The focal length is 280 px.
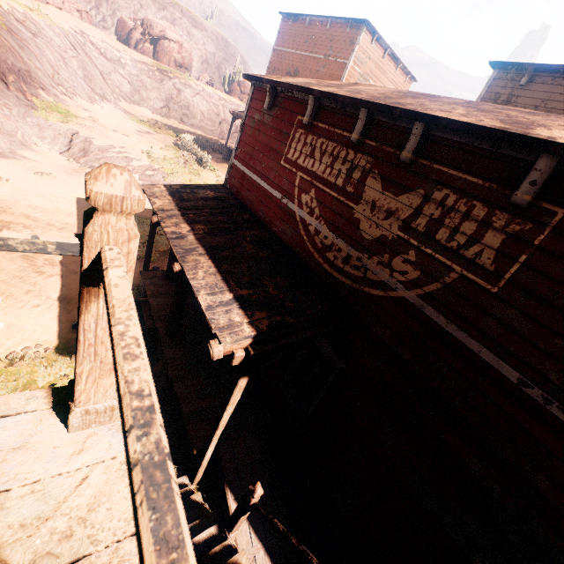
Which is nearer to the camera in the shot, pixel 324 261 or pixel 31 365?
pixel 324 261

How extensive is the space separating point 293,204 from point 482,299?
12.9 feet

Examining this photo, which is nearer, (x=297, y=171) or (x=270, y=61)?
(x=297, y=171)

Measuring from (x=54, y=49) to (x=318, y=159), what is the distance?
27738 millimetres

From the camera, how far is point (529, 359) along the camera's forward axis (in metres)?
2.97

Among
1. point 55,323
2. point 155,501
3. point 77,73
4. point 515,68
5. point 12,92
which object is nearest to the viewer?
point 155,501

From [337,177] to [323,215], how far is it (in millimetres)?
708

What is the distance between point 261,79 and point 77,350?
766cm

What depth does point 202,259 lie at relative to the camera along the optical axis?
5.16 m

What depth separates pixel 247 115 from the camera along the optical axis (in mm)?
7777

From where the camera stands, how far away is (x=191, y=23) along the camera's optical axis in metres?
58.4

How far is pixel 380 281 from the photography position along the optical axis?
4383mm

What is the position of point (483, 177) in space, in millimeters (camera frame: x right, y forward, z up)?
(2383, 3338, 1236)

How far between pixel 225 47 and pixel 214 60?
5.91 metres

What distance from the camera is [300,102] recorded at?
19.6 feet

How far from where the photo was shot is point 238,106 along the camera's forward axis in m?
41.4

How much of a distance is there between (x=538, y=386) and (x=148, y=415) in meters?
3.84

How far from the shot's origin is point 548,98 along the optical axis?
9.24 m

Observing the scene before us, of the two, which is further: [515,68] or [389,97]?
[515,68]

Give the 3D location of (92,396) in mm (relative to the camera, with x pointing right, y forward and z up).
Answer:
(-827, 1233, -499)

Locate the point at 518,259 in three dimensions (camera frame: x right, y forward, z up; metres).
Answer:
(2.56, 3.05, 0.24)

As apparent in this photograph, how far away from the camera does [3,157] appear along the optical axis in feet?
46.7

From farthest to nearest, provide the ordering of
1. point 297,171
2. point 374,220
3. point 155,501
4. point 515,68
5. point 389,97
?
point 515,68, point 297,171, point 389,97, point 374,220, point 155,501
